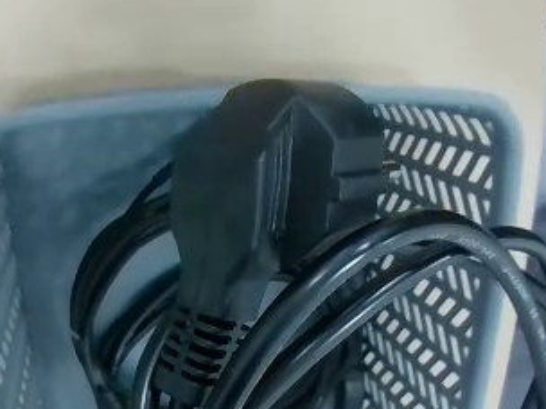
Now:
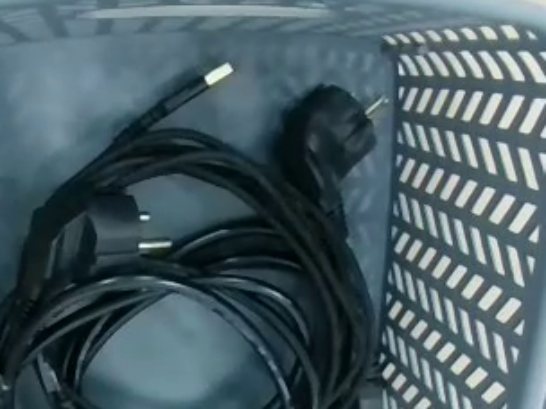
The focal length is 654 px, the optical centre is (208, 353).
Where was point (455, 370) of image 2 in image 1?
[421, 361]
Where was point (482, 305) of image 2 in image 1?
[440, 312]
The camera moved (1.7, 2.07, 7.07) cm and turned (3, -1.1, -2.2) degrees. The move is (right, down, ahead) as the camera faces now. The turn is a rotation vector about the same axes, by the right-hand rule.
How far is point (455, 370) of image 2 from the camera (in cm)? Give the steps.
Match in image 1: (421, 361)
Lens distortion: too large to triangulate
Depth by eye ≈ 28.6 cm
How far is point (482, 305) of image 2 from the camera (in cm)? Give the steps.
Match in image 1: (440, 312)
Lens distortion: too large to triangulate
Depth by eye ≈ 26.0 cm
